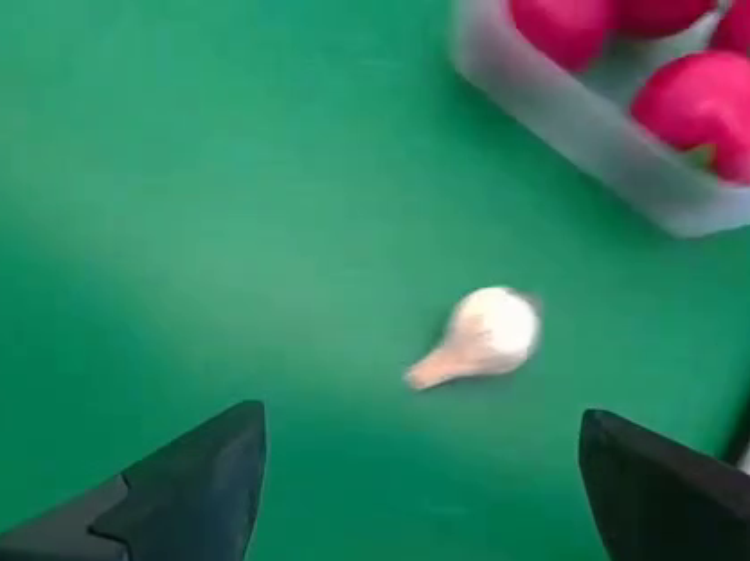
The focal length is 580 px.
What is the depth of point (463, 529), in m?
0.287
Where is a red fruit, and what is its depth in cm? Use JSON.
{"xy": [709, 106], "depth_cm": 25.5}
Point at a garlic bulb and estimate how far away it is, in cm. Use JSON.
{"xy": [486, 347], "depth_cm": 26.5}
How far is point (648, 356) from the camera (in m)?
0.307
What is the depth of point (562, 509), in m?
0.292
